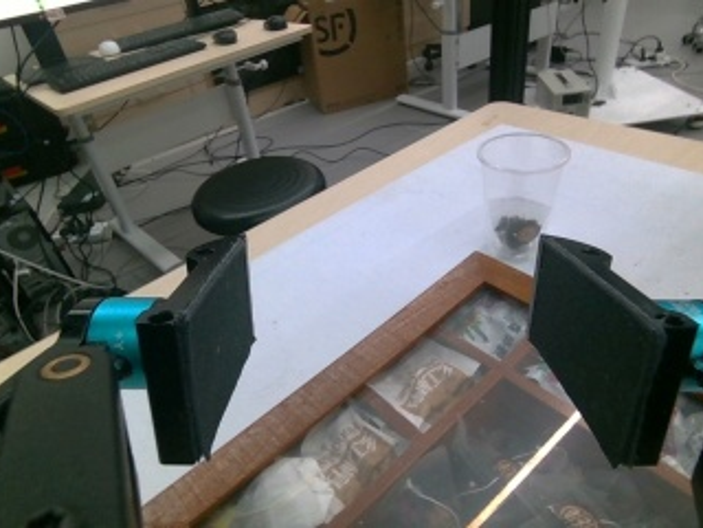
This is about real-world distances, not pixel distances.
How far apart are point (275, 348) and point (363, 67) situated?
8.241 feet

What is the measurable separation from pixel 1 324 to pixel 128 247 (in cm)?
56.3

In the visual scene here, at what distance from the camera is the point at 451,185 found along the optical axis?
0.54 m

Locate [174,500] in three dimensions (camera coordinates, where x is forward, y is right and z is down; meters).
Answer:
(0.222, -0.083, 0.111)

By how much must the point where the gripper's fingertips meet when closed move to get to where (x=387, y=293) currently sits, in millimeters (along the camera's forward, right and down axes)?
(296, 21, 23)

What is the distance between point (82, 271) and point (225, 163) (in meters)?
0.87

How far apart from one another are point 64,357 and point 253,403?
0.28m

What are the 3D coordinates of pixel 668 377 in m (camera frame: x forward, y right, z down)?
(0.071, 0.047, 0.017)

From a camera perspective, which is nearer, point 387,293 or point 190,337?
point 190,337

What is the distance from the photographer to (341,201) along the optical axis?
0.56m

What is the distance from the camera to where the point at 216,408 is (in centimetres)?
8.6

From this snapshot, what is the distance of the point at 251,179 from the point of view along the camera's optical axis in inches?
44.66

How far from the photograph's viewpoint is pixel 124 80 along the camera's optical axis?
49.97 inches

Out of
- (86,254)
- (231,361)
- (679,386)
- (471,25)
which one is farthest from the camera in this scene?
(471,25)

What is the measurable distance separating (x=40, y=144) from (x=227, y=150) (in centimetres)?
94.1

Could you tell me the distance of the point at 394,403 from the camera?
0.26 meters

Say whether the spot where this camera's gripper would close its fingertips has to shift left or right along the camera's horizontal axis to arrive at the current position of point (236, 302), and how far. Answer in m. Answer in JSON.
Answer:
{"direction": "left", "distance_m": 0.033}

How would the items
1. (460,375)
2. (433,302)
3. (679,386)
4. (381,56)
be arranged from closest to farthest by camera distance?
(679,386) < (460,375) < (433,302) < (381,56)

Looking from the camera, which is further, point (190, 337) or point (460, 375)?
point (460, 375)

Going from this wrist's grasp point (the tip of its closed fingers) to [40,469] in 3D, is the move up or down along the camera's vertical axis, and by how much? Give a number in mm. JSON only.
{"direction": "down", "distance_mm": 20}

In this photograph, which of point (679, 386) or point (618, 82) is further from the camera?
point (618, 82)

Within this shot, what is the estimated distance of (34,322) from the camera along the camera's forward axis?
4.771 ft

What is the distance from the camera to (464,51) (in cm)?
227.3

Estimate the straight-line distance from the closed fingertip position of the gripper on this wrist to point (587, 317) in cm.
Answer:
4.2

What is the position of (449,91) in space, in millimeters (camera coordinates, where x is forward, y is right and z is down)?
(2341, 480, -848)

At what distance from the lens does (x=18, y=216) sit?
4.720 feet
